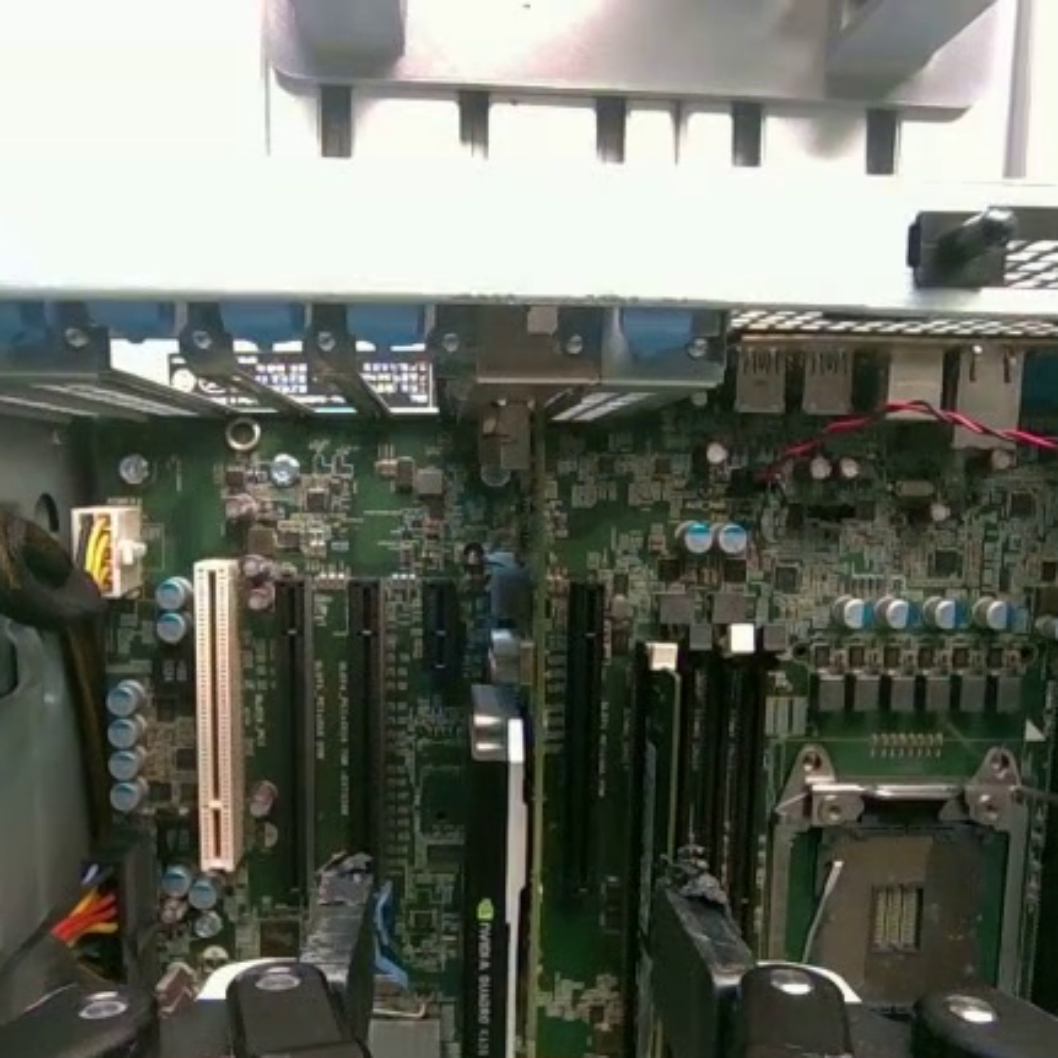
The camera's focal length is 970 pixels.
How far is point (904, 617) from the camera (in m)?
0.27
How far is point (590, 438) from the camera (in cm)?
26.9
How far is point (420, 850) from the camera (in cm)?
28.2
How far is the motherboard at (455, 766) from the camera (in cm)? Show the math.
Physical span ≈ 27.2 cm
Opposite edges: (114, 787), (1053, 732)
Span in the image = √((1053 - 114)² + (787 - 732)²) = 941 px
Depth = focal length · physical span / span in the image = 970 · 27.2 / 941 = 28.0 cm
